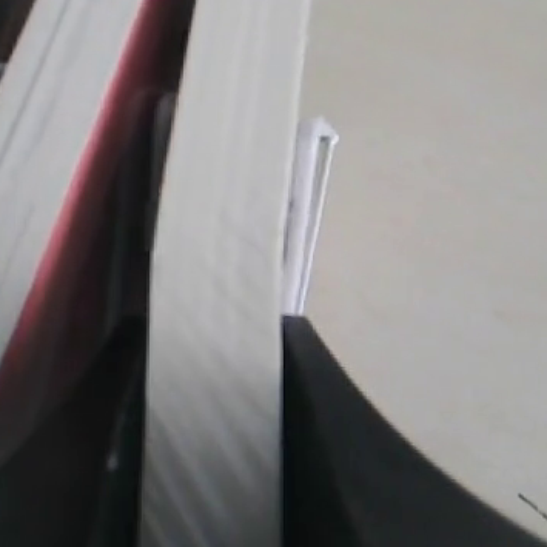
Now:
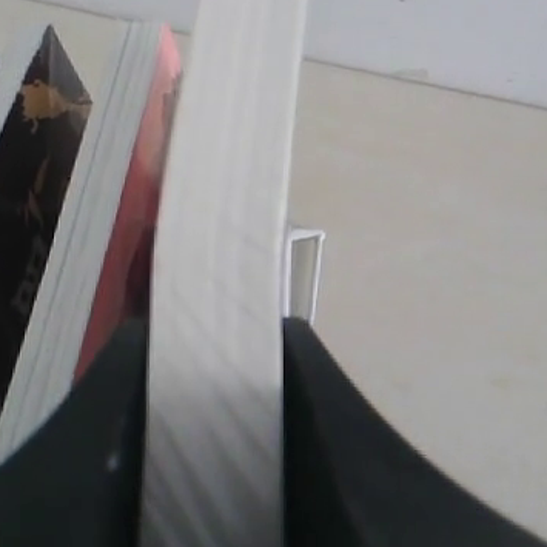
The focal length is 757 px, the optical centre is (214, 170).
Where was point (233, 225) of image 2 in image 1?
moved
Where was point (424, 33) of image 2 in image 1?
out of view
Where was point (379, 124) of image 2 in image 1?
out of view
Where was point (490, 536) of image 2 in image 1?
on the gripper
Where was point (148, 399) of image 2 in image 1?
on the gripper
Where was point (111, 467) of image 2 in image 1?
on the gripper
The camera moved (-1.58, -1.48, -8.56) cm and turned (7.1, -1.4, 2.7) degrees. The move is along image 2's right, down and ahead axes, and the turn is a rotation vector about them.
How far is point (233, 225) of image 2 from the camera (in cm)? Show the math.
Same point in image 1: it moved, so can't triangulate
Depth: about 9.2 cm
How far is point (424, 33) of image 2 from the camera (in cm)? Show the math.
Same point in image 1: out of view, so can't triangulate
Depth: about 43.5 cm
